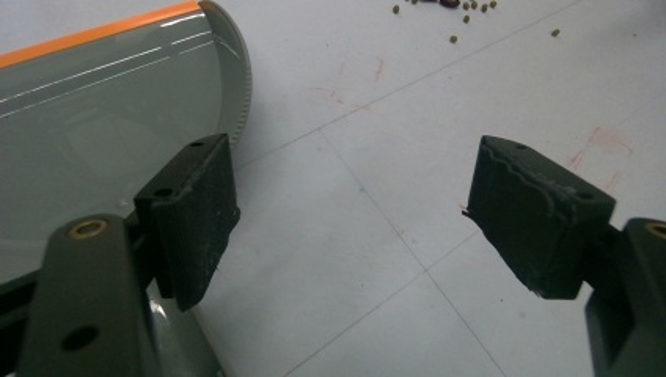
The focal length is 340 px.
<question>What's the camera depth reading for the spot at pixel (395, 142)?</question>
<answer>0.189 m</answer>
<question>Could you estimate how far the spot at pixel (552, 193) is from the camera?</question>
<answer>0.077 m</answer>
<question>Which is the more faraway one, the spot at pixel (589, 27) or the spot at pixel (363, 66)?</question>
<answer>The spot at pixel (589, 27)</answer>
